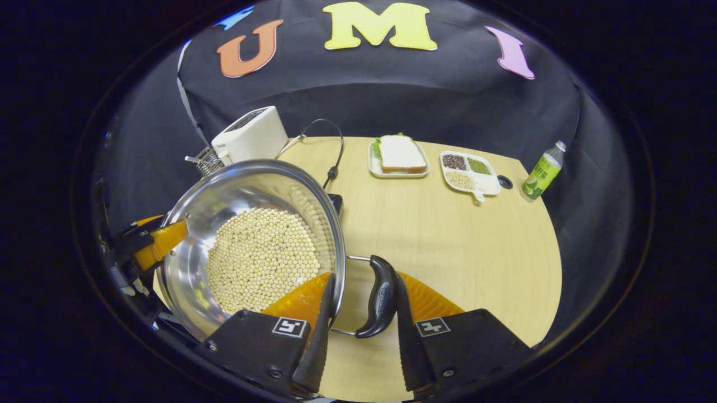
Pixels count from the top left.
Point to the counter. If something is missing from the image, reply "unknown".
(448,224)
